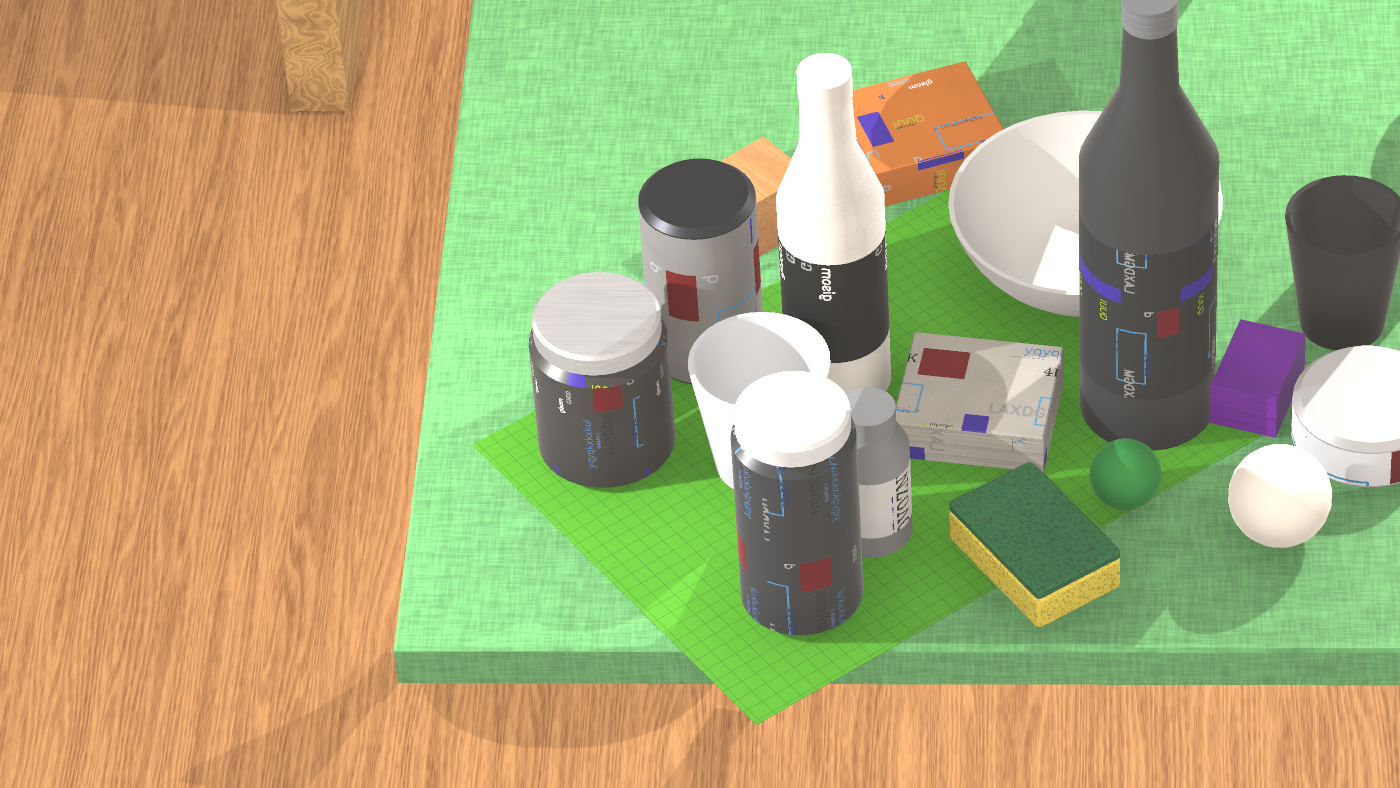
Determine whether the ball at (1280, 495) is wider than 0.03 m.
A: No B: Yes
B: Yes

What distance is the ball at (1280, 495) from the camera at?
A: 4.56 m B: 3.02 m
B: 3.02 m

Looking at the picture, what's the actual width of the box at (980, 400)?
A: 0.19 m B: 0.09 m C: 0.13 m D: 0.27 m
B: 0.09 m

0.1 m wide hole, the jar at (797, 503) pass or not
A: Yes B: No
A: Yes

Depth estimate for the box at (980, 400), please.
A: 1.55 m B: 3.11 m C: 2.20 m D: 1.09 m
B: 3.11 m

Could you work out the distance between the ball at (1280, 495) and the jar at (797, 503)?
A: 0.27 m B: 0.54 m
A: 0.27 m

